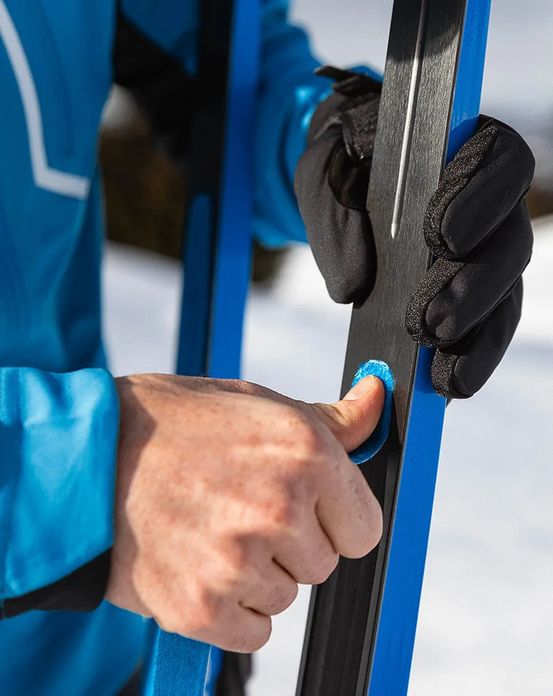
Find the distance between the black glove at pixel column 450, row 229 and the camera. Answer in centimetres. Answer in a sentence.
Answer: The camera is separated from the black glove at pixel column 450, row 229 by 52.5 cm.
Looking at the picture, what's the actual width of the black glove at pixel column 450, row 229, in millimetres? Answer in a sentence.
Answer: The real width of the black glove at pixel column 450, row 229 is roughly 128 mm.
